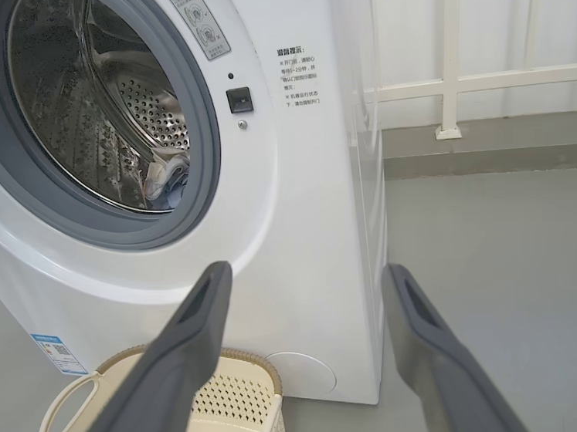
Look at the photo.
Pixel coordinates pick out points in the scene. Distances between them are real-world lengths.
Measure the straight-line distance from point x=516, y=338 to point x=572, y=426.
14.2 centimeters.
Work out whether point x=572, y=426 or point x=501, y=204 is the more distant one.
Point x=501, y=204.
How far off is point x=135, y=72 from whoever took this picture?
67.8 centimeters.
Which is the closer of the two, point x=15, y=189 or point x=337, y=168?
Point x=337, y=168.
